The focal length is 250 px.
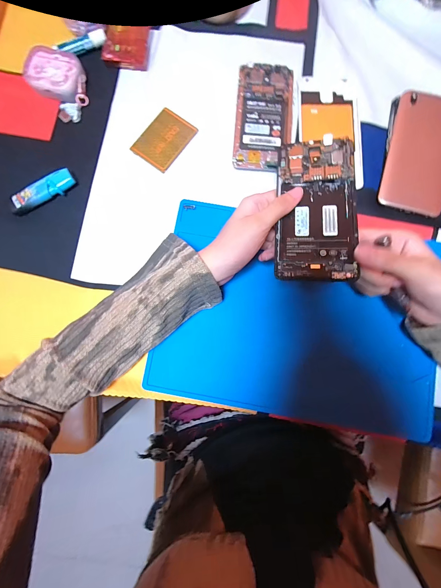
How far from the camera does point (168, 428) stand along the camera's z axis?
442mm

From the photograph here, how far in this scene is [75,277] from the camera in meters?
0.306

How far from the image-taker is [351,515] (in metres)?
0.311

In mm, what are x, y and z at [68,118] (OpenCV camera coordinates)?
(-197, -229, 329)

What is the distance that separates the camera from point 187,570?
0.204 m

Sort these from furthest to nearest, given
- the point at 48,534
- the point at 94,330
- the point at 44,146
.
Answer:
1. the point at 48,534
2. the point at 44,146
3. the point at 94,330

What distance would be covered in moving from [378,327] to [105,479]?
0.765 meters

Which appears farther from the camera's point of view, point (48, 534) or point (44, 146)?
point (48, 534)

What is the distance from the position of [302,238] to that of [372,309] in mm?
132

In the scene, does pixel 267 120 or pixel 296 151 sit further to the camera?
pixel 267 120

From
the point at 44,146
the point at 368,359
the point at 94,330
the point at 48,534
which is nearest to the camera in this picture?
the point at 94,330

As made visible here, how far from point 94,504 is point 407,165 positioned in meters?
0.926

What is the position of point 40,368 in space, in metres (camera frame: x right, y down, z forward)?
(-0.167, 0.070, 0.235)

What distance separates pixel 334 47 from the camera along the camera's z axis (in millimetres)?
335

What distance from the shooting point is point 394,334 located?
291mm

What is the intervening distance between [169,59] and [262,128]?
0.165m

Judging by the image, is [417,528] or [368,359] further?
[417,528]

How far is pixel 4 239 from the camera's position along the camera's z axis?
31.3 centimetres

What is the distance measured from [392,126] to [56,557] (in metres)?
0.970

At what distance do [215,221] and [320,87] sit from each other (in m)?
0.229

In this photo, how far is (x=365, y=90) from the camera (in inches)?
12.97

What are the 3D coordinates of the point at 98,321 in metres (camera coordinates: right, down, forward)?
(-0.116, 0.026, 0.241)

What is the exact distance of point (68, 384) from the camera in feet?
0.793
